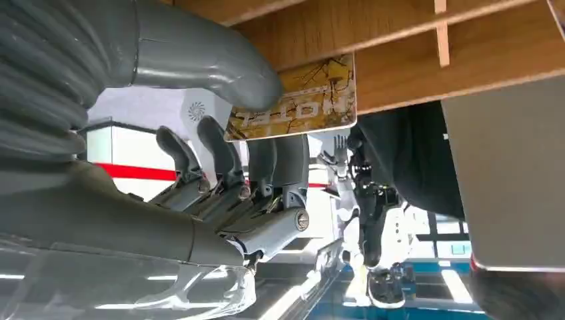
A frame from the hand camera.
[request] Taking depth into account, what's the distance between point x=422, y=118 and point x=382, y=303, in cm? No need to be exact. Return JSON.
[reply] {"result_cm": 188}
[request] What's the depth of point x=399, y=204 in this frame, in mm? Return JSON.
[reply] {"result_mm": 2204}
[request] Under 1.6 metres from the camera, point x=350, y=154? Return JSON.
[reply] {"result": false}
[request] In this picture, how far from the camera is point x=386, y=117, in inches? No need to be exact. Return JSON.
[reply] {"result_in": 29}
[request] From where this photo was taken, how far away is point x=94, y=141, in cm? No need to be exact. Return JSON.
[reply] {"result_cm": 358}
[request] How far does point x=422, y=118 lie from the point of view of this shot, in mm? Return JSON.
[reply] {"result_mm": 735}
